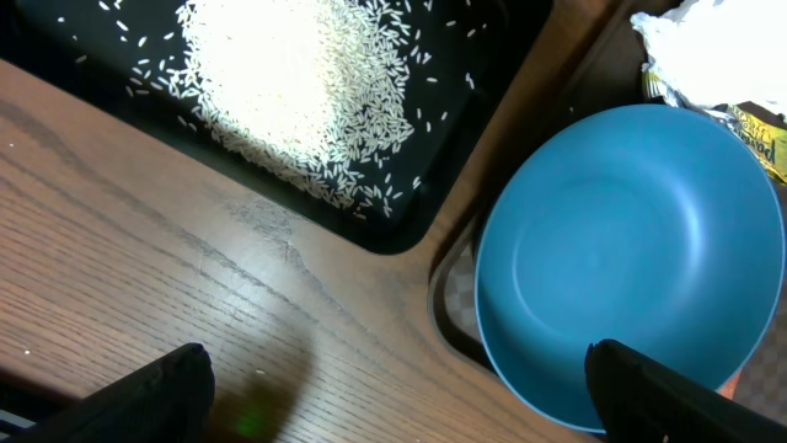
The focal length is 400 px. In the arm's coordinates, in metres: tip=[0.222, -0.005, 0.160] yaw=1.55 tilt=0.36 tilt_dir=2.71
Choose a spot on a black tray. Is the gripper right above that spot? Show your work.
Black tray: at (39, 47)
Where the gripper would land: (359, 252)
Offset right in the image ≈ -0.175 m
Offset up in the image ≈ 0.112 m
Image right, in the arm's axes = (cos(yaw), sin(yaw)) = (cos(1.55), sin(1.55)) = (0.021, 1.000)
Image up, in the arm's axes = (-sin(yaw), cos(yaw)) = (-1.000, 0.021)
Move = offset right × image right + offset up × image up = -0.175 × (0.021, 1.000) + 0.112 × (-1.000, 0.021) = (-0.116, -0.173) m
New position = tip + move = (0.222, -0.005) + (-0.116, -0.173) = (0.106, -0.178) m
Length of the move = √((-0.116)² + (-0.173)²) = 0.208 m
Lined up (within 0.02 m)? 0.208 ≥ 0.02, so no
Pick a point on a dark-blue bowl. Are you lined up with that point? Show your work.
Dark-blue bowl: at (632, 251)
Where the gripper would land: (359, 252)
Offset right in the image ≈ 0.195 m
Offset up in the image ≈ -0.010 m
Image right, in the arm's axes = (cos(yaw), sin(yaw)) = (cos(1.55), sin(1.55)) = (0.021, 1.000)
Image up, in the arm's axes = (-sin(yaw), cos(yaw)) = (-1.000, 0.021)
Move = offset right × image right + offset up × image up = 0.195 × (0.021, 1.000) + (-0.010) × (-1.000, 0.021) = (0.014, 0.195) m
New position = tip + move = (0.222, -0.005) + (0.014, 0.195) = (0.236, 0.190) m
Length of the move = √(0.014² + 0.195²) = 0.196 m
Lined up (within 0.02 m)? 0.196 ≥ 0.02, so no
